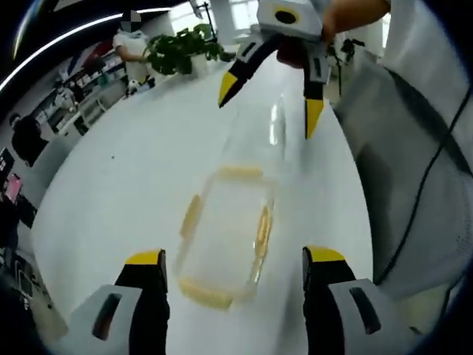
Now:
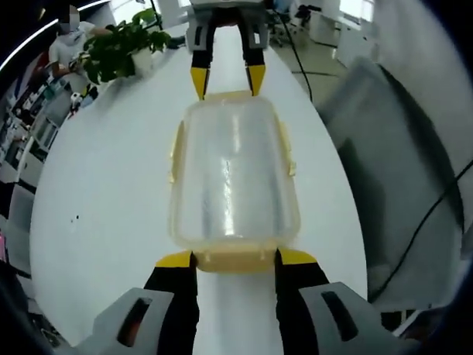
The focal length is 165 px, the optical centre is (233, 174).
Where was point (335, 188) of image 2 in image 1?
[341, 159]
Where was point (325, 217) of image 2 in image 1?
[329, 177]
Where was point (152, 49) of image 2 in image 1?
[207, 57]
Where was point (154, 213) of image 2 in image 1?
[184, 155]
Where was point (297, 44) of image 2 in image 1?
[342, 78]
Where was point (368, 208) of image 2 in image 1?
[375, 186]
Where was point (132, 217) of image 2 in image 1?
[165, 158]
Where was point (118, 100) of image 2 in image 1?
[174, 90]
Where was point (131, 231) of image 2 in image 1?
[160, 167]
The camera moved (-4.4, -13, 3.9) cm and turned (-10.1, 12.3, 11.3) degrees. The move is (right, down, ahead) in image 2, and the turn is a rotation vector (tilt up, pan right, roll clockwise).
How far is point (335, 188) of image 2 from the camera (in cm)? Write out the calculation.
Same point in image 1: (341, 159)
Lens distortion: too large to triangulate
Depth ≈ 23.5 cm
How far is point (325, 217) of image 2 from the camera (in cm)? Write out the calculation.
Same point in image 1: (329, 177)
Lens distortion: too large to triangulate
Depth ≈ 21.7 cm
